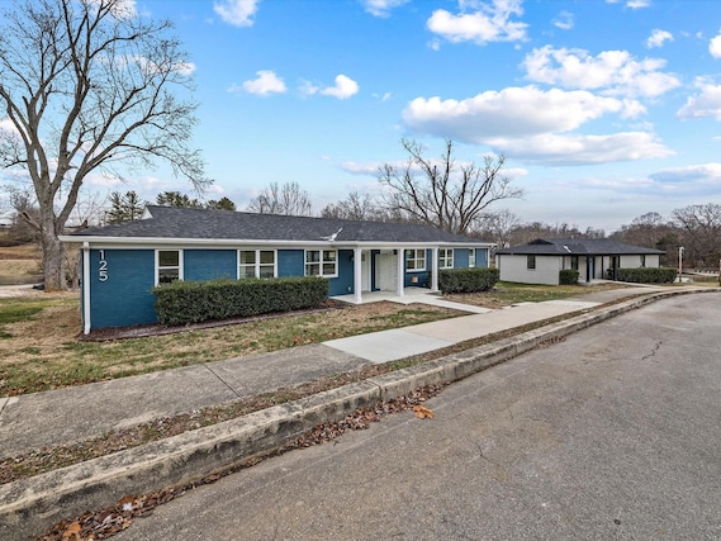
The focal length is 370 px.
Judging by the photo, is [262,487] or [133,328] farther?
[133,328]

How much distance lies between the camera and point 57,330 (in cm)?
920

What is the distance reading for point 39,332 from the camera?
8.85 meters

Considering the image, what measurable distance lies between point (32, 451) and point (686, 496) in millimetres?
5168

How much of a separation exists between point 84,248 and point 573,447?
10.5 m

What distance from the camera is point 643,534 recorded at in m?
2.25

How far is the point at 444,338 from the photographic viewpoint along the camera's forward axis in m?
7.27

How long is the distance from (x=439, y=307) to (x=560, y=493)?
9.21 meters

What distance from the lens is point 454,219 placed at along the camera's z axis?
140ft

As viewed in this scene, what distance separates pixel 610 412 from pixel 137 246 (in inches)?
418

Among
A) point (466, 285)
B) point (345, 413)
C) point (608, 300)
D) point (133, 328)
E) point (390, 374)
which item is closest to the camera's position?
point (345, 413)

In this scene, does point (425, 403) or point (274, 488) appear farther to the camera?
point (425, 403)

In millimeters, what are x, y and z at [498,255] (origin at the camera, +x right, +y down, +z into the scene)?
(11558, -1250, 30485)

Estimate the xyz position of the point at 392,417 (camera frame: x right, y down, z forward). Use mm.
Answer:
(352, 1613, 4031)

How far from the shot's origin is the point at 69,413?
13.1ft

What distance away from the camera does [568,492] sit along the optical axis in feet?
8.77

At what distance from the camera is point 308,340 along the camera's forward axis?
7.34 m

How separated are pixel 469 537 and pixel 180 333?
784 centimetres

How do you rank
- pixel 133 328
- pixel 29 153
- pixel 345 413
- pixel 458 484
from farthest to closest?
pixel 29 153
pixel 133 328
pixel 345 413
pixel 458 484

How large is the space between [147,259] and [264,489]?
9.00 metres

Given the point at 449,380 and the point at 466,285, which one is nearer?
the point at 449,380

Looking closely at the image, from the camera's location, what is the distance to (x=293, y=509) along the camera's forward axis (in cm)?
255

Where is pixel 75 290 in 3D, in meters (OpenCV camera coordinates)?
(-16.14, 1.16, 21.31)
